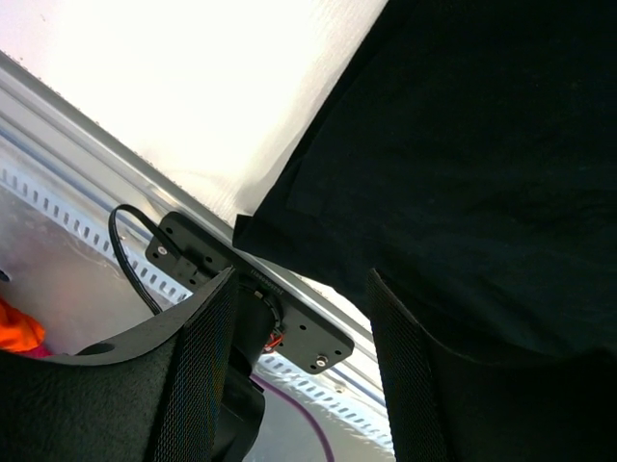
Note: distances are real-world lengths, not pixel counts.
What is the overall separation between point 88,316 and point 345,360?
0.328m

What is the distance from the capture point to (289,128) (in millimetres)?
234

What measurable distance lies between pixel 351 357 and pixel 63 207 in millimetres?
304

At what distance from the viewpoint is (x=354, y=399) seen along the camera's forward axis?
0.388m

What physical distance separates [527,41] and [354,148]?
0.096 m

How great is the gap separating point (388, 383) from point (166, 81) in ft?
0.735

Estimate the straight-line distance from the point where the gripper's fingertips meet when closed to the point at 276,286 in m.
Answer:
0.179

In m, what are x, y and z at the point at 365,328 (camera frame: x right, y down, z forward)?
(0.048, 0.082, 0.323)

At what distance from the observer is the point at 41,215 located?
37.1cm

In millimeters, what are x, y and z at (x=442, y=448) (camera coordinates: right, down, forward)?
(27, 43, 75)

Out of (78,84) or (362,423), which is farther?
(362,423)

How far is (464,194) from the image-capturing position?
0.217 metres

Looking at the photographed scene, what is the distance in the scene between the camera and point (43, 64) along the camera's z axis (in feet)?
0.872

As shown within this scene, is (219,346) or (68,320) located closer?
(219,346)

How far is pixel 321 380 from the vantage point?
38.6 cm

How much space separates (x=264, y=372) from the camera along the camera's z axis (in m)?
0.413

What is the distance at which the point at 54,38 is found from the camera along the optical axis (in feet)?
0.819

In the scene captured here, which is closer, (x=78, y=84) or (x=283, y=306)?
(x=78, y=84)

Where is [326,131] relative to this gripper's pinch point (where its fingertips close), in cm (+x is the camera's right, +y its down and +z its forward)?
(1.3, -7.6, 6.6)

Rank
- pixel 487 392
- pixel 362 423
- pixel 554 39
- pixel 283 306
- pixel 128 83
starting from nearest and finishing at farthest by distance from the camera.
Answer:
pixel 487 392
pixel 554 39
pixel 128 83
pixel 283 306
pixel 362 423

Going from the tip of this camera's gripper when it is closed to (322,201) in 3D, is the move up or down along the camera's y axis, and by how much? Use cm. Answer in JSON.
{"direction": "up", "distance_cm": 3.9}

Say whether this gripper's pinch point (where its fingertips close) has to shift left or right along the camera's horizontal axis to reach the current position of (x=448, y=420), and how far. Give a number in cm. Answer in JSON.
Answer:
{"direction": "right", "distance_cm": 2.9}

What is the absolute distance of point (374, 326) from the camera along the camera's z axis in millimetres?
144

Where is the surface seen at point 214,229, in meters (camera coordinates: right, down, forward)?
(-0.077, -0.003, 0.308)

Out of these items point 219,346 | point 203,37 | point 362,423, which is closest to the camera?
point 219,346

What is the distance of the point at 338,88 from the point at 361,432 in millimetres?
376

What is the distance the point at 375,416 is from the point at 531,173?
301 mm
